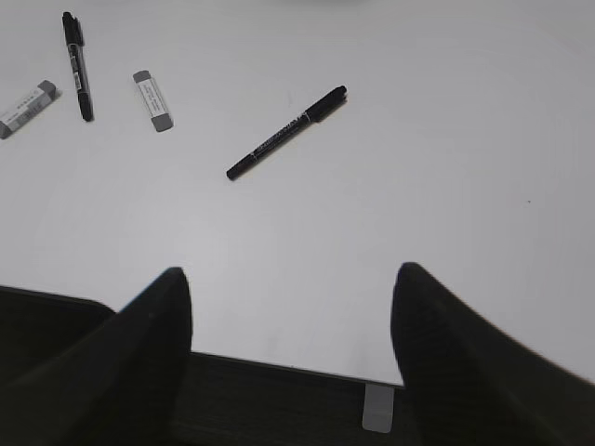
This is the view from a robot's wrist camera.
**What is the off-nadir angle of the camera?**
roughly 26 degrees

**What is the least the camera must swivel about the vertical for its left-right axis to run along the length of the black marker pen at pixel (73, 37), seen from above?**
roughly 72 degrees

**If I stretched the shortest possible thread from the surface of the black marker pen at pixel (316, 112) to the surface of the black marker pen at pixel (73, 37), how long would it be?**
roughly 13.6 centimeters

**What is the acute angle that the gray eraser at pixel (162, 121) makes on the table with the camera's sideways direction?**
roughly 65 degrees

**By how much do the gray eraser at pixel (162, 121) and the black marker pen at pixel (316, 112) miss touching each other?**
roughly 7.4 centimeters

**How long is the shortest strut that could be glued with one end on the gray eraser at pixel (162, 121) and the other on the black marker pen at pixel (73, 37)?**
roughly 3.9 centimeters

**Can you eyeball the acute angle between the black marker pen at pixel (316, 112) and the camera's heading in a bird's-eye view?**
roughly 47 degrees

